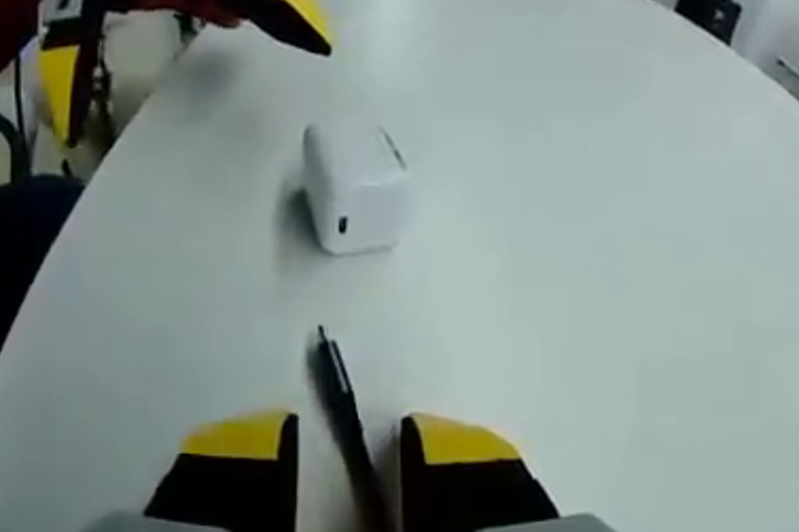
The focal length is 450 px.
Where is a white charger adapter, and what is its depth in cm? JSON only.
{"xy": [359, 193], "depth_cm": 15.7}
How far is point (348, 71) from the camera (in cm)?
31.5
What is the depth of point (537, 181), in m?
0.229
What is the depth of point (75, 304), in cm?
14.8
